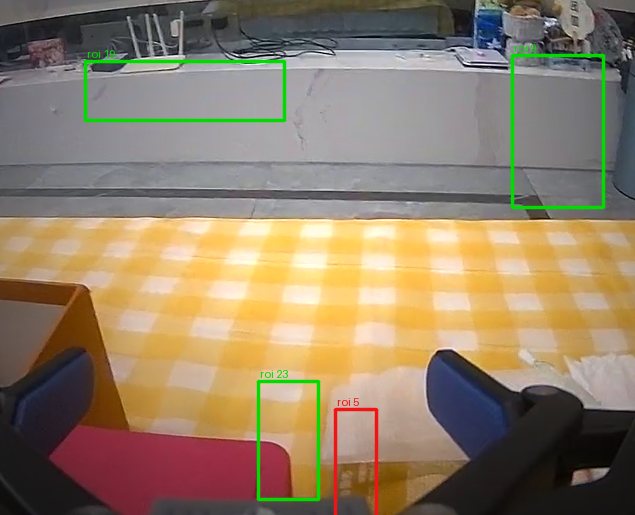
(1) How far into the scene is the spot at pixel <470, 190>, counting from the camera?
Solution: Depth: 1.53 metres.
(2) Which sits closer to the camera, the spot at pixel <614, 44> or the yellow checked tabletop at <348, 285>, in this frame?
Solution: I'd say the yellow checked tabletop at <348, 285>.
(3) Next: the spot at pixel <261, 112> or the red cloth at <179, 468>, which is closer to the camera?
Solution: The red cloth at <179, 468> is closer to the camera.
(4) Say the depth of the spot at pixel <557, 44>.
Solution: 1.56 metres, roughly.
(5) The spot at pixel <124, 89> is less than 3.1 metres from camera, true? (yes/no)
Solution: Yes
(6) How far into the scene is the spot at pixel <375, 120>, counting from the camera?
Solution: Estimated at 1.61 metres.
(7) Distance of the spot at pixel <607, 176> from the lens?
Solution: Around 1.60 metres.
